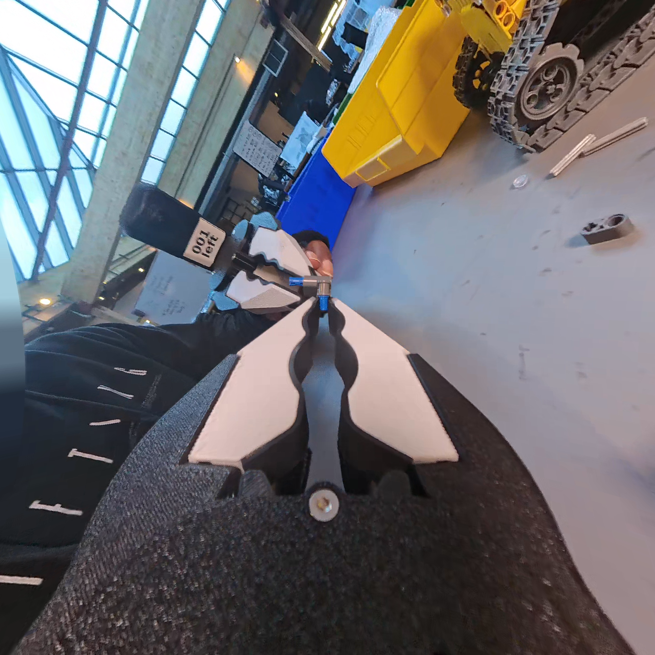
(1) Estimate the distance that separates pixel 341,42 and pixel 57,343. Give it in m. A rough figure will do.
Solution: The straight-line distance between pixel 341,42 and pixel 57,343 is 5.4 m.
(2) Compute the depth of pixel 126,118 in camera coordinates. Give it in m. A rough figure will do.
Solution: From the look of it, pixel 126,118 is 4.0 m from the camera.
(3) Straight-line distance, pixel 126,118 to pixel 337,32? Give it in m. A rough figure will do.
Solution: The straight-line distance between pixel 126,118 and pixel 337,32 is 3.2 m.
(4) Estimate, in the real 3D scene, the distance from pixel 4,646 to pixel 152,318. Give it in m. A rough figure will do.
Solution: The estimated distance from pixel 152,318 to pixel 4,646 is 3.2 m.
(5) At what distance from the camera does pixel 152,318 appear? Give it in m. A rough figure will do.
Solution: The camera's distance to pixel 152,318 comes out to 2.8 m.
(6) What's the distance to pixel 337,32 from the camera position? Give it in m. A rough figure will do.
Solution: In camera coordinates, pixel 337,32 has a depth of 3.7 m.
(7) Which is nearer to us in this shot, pixel 341,42 or pixel 57,343?
Solution: Measured from the camera, the closer of pixel 341,42 and pixel 57,343 is pixel 57,343.
(8) distance camera pixel 283,162
Give it in m. A rough figure will do.
Solution: The camera sees pixel 283,162 at a depth of 2.9 m.
